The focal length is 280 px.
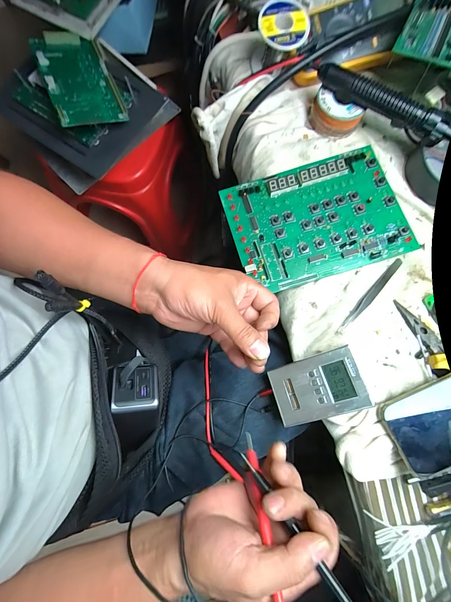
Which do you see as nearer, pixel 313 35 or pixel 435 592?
pixel 435 592

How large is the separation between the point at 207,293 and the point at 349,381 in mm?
188

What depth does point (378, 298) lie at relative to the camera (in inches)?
13.70

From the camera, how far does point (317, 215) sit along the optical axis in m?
0.367

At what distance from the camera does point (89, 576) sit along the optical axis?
0.244 m

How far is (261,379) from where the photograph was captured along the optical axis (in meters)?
0.375

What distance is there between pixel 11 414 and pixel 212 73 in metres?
0.533

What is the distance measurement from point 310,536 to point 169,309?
0.209m

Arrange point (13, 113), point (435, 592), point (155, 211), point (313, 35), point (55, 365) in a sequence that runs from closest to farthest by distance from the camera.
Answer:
point (55, 365) < point (435, 592) < point (313, 35) < point (13, 113) < point (155, 211)

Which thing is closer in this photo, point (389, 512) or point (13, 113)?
point (389, 512)

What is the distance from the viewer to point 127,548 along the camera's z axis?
0.255 meters

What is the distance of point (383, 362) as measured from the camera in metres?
0.332

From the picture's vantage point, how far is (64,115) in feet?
1.571

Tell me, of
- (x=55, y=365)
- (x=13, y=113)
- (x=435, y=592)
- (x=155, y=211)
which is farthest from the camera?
(x=155, y=211)

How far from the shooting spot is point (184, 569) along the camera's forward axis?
0.709ft

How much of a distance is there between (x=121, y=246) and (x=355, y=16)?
444 millimetres

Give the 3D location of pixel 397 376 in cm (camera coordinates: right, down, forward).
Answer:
(19.8, 8.7, 32.4)

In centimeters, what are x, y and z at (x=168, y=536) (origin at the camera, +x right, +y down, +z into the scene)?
(-4.9, 20.5, 24.3)

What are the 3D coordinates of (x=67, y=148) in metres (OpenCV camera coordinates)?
(-0.300, -0.291, 0.534)

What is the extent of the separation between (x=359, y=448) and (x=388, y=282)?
200 mm

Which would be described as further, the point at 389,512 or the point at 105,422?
the point at 389,512

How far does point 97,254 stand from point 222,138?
0.313 m

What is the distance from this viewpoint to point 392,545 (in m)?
0.299
